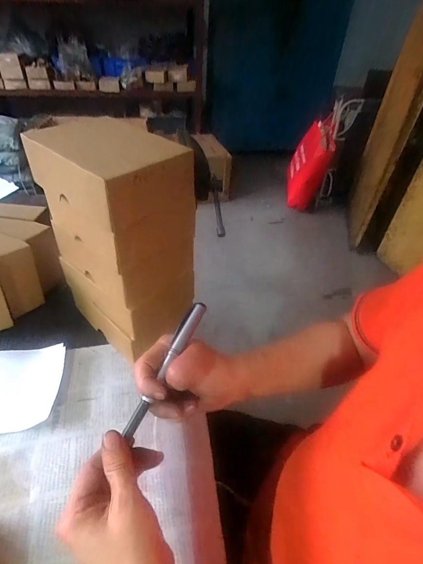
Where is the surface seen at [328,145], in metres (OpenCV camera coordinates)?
(0.683, -0.799, 1.887)

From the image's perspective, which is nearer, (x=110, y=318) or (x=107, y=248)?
(x=107, y=248)

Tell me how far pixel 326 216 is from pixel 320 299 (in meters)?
0.856

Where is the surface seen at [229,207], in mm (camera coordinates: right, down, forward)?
(142, -585, 2517)

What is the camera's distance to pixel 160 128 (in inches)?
83.15

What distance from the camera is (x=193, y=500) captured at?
1.158ft

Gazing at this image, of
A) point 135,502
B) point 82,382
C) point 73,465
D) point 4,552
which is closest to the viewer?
point 135,502

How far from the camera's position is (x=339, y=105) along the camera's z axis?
1909 millimetres

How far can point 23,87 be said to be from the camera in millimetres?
1828

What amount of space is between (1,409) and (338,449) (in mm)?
399

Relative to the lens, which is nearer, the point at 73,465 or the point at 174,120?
the point at 73,465

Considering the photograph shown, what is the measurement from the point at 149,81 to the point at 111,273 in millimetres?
2108

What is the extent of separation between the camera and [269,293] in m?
1.504

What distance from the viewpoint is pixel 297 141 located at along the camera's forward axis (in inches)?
103.11

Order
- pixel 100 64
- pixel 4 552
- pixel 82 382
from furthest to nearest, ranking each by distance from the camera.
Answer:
pixel 100 64 > pixel 82 382 > pixel 4 552

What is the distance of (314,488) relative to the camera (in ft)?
0.965

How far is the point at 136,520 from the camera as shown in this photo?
23.4 centimetres

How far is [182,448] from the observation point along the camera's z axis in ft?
1.270

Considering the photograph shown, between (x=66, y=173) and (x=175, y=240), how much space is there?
0.147m

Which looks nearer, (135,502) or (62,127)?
(135,502)

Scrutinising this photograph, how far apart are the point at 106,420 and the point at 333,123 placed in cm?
201.6

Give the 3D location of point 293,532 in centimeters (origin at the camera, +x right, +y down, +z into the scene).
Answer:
(7.9, 24.0, 30.8)

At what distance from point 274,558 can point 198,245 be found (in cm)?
134.7
